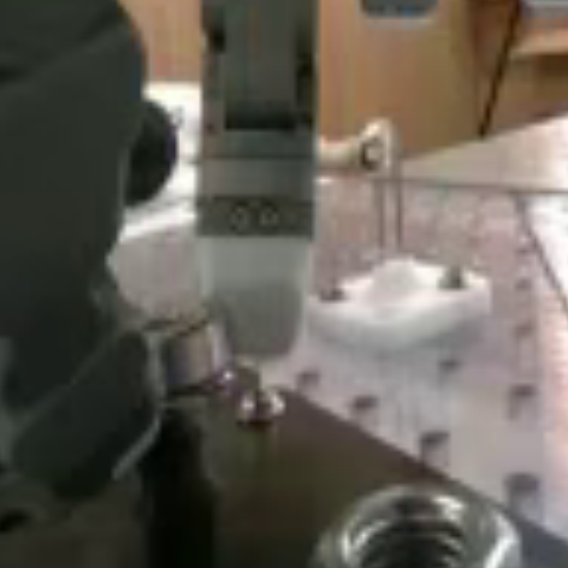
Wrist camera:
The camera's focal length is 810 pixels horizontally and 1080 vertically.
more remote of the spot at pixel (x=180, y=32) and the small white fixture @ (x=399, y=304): The spot at pixel (x=180, y=32)
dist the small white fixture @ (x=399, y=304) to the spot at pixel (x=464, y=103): 128.3 in
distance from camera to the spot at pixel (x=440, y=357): 7.6 in
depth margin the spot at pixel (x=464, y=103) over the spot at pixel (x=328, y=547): 128.4 in
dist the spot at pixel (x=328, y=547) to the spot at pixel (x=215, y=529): 2.1 in
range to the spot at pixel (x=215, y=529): 5.1 in
